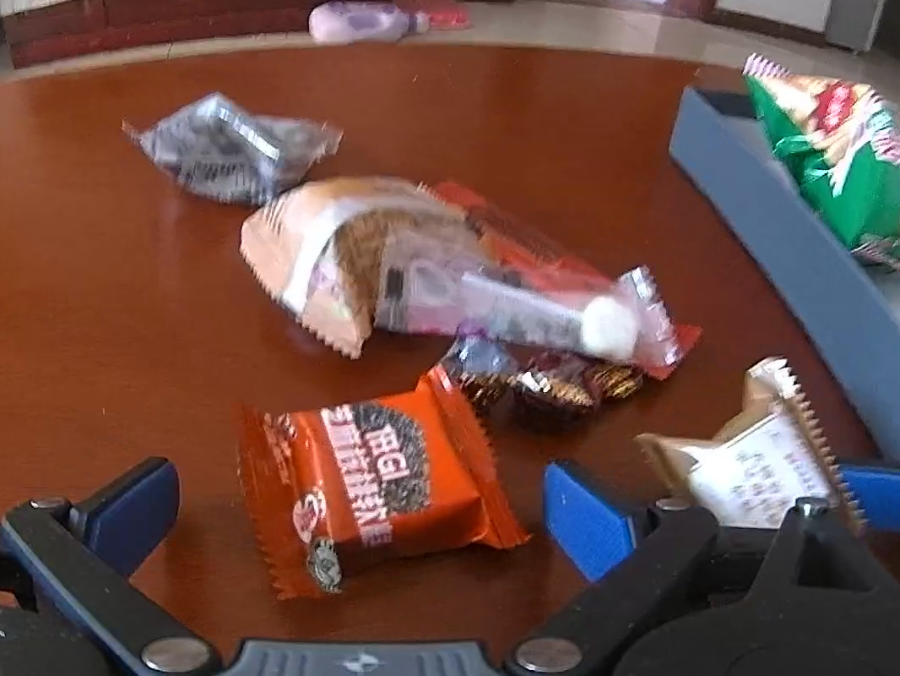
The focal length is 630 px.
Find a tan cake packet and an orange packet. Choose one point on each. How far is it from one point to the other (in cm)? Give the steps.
Tan cake packet: at (771, 459), depth ≈ 13.4 cm
Orange packet: at (349, 489), depth ≈ 14.7 cm
Gap across the image ≈ 10.8 cm
Depth gap = 14.7 − 13.4 = 1.3 cm
Total distance = √(gap across the image² + depth gap²) = √(10.8² + 1.3²) = 10.9 cm
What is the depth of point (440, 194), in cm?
26.1
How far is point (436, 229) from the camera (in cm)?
21.1
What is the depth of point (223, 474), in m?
0.177
